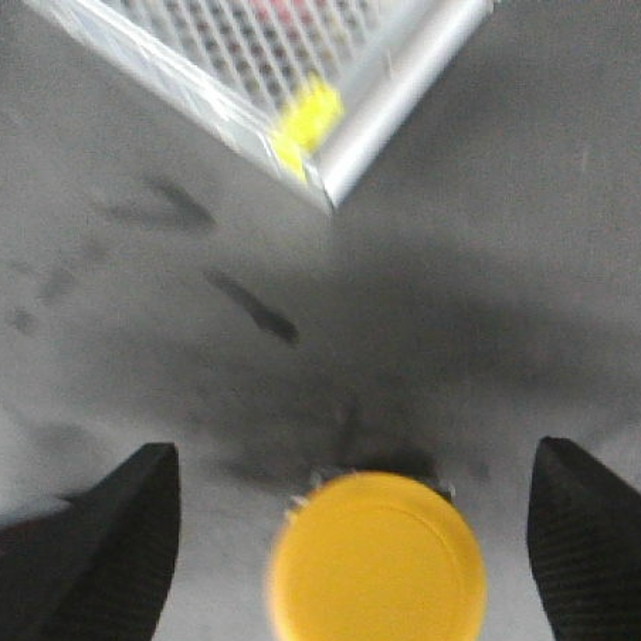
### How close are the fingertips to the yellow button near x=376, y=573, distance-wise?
roughly 16 millimeters

